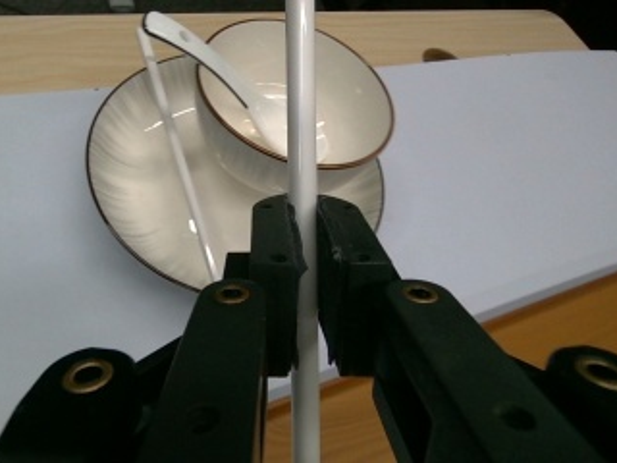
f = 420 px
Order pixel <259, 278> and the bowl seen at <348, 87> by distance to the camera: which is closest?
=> pixel <259, 278>
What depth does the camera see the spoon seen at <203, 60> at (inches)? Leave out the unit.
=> 8.5
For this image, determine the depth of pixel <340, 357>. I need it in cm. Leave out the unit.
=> 8.5
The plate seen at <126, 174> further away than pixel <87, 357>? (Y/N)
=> Y
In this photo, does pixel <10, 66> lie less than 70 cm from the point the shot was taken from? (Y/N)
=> Y
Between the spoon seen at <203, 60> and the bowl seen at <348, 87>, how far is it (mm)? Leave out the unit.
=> 96
